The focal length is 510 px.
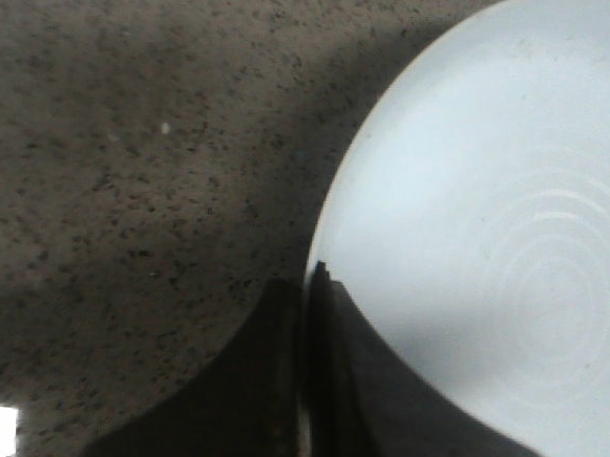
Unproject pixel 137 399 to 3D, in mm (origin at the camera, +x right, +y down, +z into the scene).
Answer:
(-48, 49, 152)

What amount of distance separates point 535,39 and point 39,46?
0.509 feet

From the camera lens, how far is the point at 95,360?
149 mm

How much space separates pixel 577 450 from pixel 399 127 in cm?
12.8

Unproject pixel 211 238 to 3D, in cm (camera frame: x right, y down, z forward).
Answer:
(-2.9, 0.3, 16.2)

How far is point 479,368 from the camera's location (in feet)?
0.570

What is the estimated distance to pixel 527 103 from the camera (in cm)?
17.4

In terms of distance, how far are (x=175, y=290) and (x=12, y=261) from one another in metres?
0.045

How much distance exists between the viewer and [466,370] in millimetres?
173

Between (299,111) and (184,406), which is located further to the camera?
(299,111)

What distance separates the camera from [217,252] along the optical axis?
16.2cm

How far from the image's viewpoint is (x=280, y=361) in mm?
81

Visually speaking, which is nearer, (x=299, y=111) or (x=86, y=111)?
(x=86, y=111)

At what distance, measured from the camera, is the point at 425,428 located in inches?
2.52

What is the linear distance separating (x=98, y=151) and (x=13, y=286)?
0.044 metres

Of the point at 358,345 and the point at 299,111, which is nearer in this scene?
the point at 358,345

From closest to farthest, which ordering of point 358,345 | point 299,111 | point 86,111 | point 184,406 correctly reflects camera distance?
1. point 184,406
2. point 358,345
3. point 86,111
4. point 299,111

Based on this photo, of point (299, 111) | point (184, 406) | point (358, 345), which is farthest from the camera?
point (299, 111)

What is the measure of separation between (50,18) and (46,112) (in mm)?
29

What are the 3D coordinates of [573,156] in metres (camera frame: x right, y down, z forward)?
(0.094, -0.025, 0.180)

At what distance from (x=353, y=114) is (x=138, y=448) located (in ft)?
0.472

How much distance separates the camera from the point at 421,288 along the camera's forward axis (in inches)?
6.59

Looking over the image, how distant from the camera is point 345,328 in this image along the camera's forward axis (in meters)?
0.093
